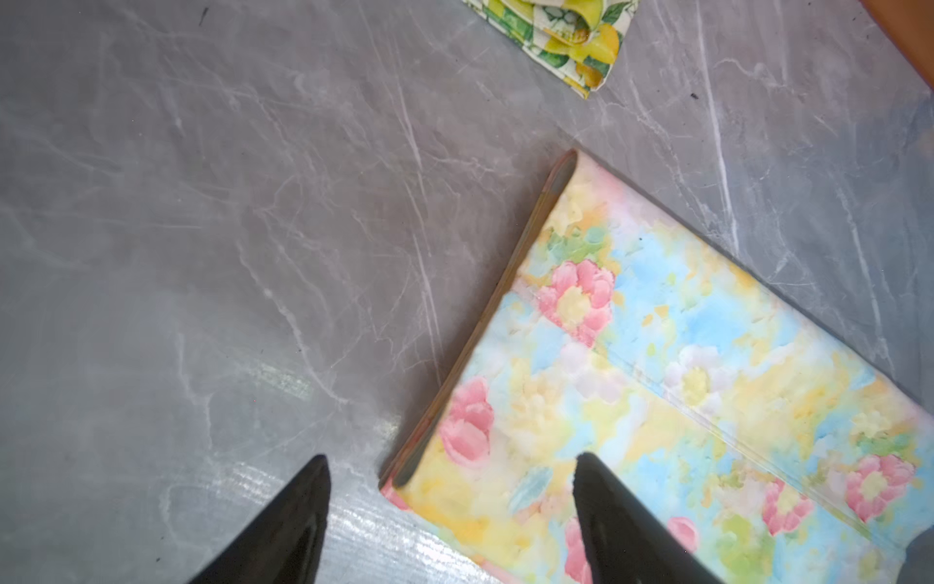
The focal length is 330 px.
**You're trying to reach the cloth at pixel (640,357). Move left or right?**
Right

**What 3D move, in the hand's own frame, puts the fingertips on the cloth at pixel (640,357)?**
4.3 inches to the right, 1.2 inches down, 3.4 inches forward

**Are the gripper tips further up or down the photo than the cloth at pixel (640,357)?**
Down

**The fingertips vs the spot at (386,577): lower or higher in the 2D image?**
Higher

